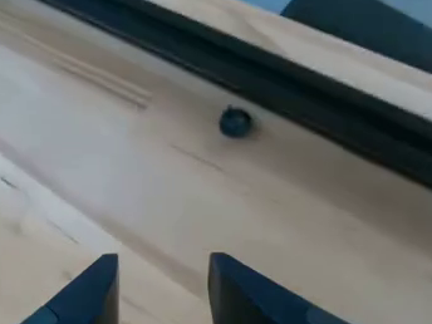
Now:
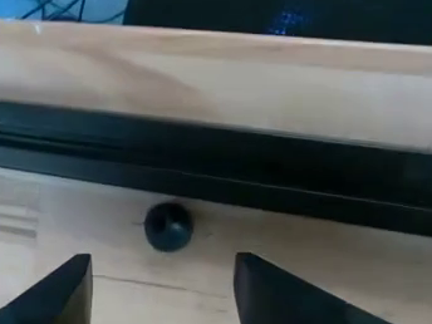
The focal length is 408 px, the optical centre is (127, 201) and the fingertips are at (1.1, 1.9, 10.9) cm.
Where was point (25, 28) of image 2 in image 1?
out of view
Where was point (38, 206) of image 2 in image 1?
[155, 91]
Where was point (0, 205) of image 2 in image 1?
[132, 84]
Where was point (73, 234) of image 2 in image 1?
[170, 114]
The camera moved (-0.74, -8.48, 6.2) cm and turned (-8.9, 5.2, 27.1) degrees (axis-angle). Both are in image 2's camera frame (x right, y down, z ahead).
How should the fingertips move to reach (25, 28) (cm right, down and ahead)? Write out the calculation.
In image 1: out of view, so can't triangulate
Depth by eye ~ 11.7 cm
Right of the camera = (x - centre x) * depth / focal length = (25 - 127) * 11.7 / 408 = -2.9 cm
Down from the camera = (y - centre y) * depth / focal length = (28 - 201) * 11.7 / 408 = -5.0 cm
From the fingertips = (right, down, depth) - fingertips = (-2.9, -5.0, 11.7) - (1.1, 1.9, 10.9) = (-4.0, -6.9, 0.8) cm
Between the fingers? no
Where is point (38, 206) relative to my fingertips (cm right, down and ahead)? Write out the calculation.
In image 1: (155, 91)
Lens distortion: small
Without the rotation = (155, 91) rotated by (8.9, -5.2, -27.1) degrees = (48, 29)
Shift in y = 29 - 206 = -177 px
Pixels from centre = 29 - 201 = -172 px
Depth = (focal length * move down - pixels from centre * move ahead) / shift = (408 * (-8.48) - (-172) * 6.2) / (-177) = (-3459.84 - (-1066.4)) / (-177) = -2393.44 / (-177) = 13.5 cm
Right of the camera = (x - centre x) * depth / focal length = (38 - 127) * 13.5 / 408 = -2.9 cm
Down from the camera = (y - centre y) * depth / focal length = (206 - 201) * 13.5 / 408 = 0.2 cm
From the fingertips = (right, down, depth) - fingertips = (-2.9, 0.2, 13.5) - (1.1, 1.9, 10.9) = (-4.0, -1.7, 2.6) cm
Between the fingers? no
